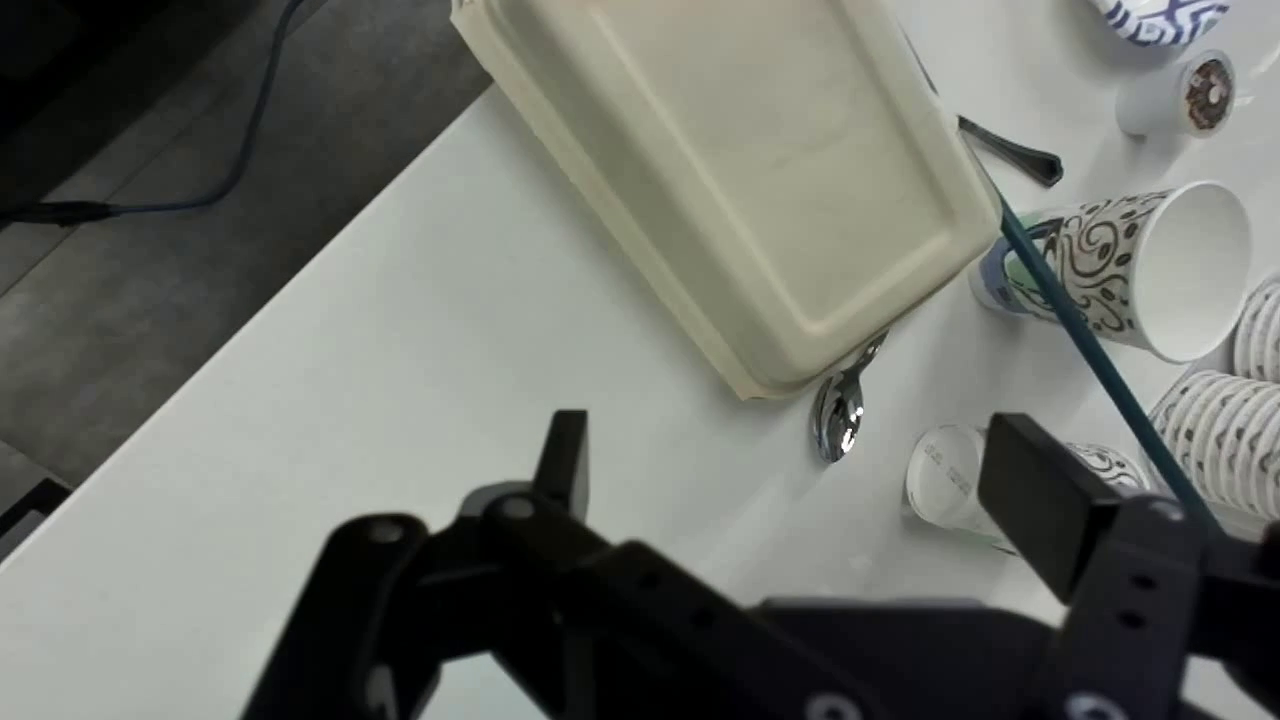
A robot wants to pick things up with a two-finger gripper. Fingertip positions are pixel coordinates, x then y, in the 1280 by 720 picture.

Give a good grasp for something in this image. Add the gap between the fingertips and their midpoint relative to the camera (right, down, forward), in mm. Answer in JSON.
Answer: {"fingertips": [[1161, 158], [1163, 43]], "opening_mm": 69, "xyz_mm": [324, -163, 460]}

